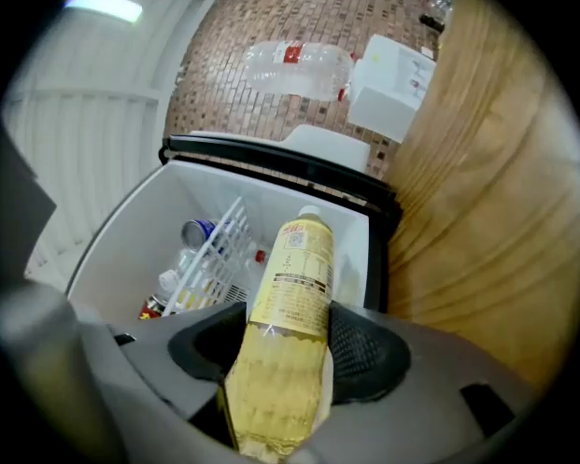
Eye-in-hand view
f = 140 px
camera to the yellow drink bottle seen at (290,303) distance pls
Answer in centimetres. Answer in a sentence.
Relative to the camera, the yellow drink bottle seen at (290,303) sits at a depth of 7.7 cm.
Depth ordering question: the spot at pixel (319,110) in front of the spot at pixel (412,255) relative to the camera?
no
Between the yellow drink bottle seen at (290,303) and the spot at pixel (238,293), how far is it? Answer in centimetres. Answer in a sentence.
distance from the spot at pixel (238,293) to the yellow drink bottle seen at (290,303) is roughly 29.8 cm
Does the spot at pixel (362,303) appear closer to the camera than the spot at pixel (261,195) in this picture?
yes
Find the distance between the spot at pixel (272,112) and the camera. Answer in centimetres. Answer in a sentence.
The spot at pixel (272,112) lies at roughly 79.7 cm from the camera.
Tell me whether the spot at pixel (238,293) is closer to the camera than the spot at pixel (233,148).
no
